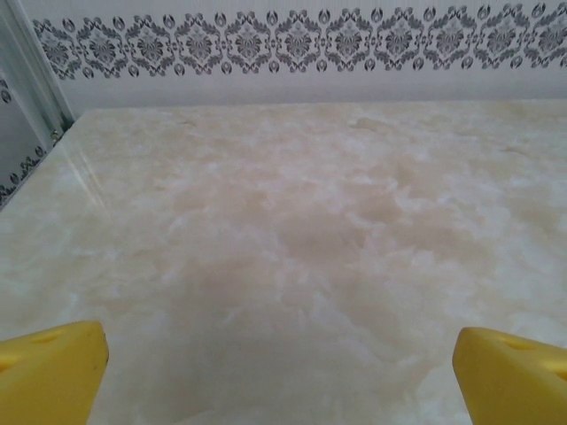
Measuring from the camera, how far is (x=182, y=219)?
0.309 metres

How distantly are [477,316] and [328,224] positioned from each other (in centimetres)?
12.8

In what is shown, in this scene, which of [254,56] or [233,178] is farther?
[254,56]

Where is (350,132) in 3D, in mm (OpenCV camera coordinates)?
(83, -95, 400)

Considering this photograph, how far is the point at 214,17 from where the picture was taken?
399mm

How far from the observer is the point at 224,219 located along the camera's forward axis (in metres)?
0.307

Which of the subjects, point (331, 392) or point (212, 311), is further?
point (212, 311)

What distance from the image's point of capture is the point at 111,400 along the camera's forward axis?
202 mm

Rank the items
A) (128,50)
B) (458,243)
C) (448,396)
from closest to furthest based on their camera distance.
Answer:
1. (448,396)
2. (458,243)
3. (128,50)

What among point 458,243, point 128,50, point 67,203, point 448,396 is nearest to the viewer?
point 448,396

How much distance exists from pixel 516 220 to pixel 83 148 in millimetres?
446

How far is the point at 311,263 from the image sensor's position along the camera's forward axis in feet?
0.883

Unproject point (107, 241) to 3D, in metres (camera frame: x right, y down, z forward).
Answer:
(-0.144, 0.022, 0.294)

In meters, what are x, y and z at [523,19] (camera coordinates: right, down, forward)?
(0.280, -0.224, 0.393)

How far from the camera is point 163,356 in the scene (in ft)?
0.724

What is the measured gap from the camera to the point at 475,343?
83mm

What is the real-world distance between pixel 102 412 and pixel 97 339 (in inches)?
5.66

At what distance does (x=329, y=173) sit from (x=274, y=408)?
219 mm

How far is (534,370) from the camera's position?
0.066 m

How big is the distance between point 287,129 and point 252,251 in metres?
0.185

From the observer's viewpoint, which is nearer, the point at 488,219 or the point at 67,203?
the point at 488,219

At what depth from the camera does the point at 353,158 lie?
36.4cm

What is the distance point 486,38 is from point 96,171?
18.50 inches
